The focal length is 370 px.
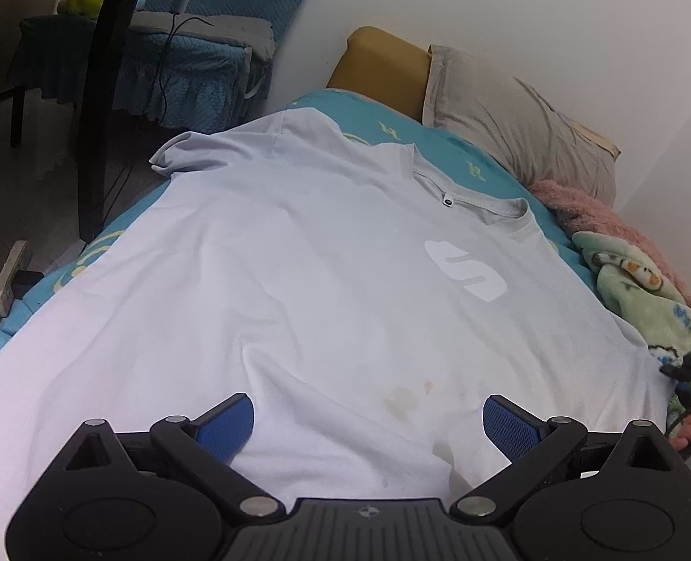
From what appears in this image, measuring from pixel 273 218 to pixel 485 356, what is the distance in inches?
7.76

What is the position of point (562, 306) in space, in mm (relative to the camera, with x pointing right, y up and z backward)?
(262, -27, -394)

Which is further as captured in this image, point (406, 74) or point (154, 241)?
point (406, 74)

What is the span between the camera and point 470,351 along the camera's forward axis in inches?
10.43

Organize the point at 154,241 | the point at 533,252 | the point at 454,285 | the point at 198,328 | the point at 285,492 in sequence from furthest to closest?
1. the point at 533,252
2. the point at 454,285
3. the point at 154,241
4. the point at 198,328
5. the point at 285,492

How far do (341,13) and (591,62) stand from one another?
0.795 metres

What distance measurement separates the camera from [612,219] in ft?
2.280

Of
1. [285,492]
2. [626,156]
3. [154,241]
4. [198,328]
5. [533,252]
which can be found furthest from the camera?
[626,156]

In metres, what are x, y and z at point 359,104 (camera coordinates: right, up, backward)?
(0.025, 0.378, -0.730)

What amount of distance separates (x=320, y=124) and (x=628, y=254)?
627 millimetres

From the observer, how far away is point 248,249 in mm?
252

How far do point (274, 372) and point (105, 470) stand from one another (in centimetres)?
12.4

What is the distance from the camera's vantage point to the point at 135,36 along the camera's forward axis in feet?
1.964

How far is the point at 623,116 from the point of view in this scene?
905 mm

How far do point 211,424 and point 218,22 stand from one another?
1.090 metres

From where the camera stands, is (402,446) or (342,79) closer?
(402,446)

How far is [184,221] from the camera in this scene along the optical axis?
0.253m

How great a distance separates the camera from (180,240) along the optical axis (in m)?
0.235

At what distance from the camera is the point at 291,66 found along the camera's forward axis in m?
1.037

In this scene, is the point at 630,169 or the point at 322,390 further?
the point at 630,169

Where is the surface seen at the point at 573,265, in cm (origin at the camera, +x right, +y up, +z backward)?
(45.3, 3.7, -64.1)

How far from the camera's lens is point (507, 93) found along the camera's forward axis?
2.688ft

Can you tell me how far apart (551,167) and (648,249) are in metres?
0.355
